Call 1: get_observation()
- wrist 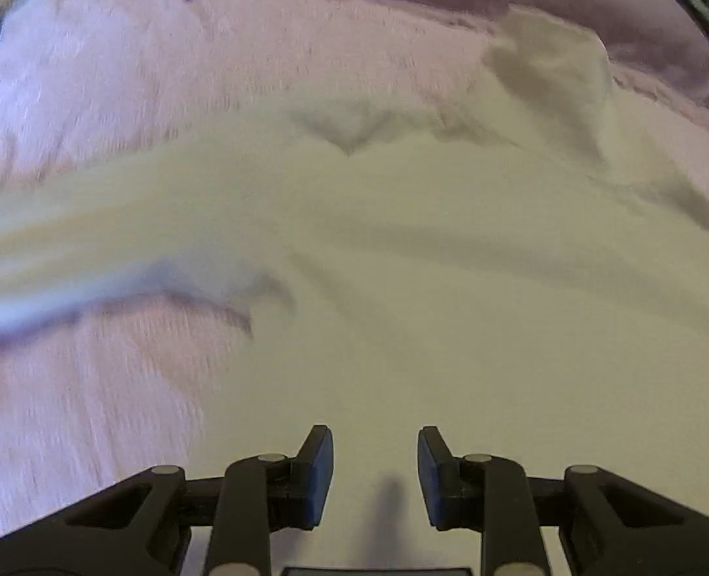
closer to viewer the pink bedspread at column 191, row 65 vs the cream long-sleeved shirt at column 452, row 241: The cream long-sleeved shirt
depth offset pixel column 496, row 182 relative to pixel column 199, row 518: 212 millimetres
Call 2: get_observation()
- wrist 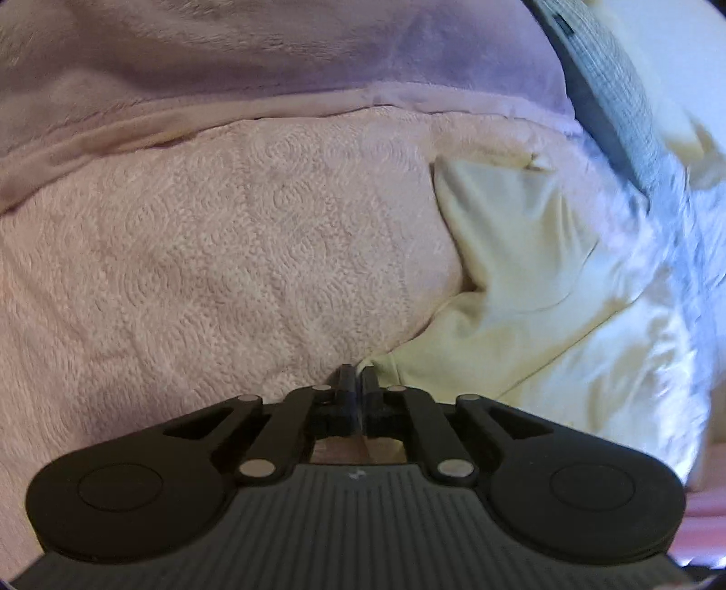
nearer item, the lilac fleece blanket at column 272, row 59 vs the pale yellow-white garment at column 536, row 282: The lilac fleece blanket
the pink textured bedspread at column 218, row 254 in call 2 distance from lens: 131 millimetres
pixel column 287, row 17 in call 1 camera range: 368 millimetres
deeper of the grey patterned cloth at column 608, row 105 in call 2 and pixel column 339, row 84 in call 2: The grey patterned cloth at column 608, row 105 in call 2
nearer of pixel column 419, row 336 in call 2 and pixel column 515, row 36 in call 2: Pixel column 419, row 336 in call 2
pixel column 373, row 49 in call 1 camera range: 356 millimetres
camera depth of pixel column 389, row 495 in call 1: 196 millimetres
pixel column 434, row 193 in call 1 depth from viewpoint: 286 millimetres
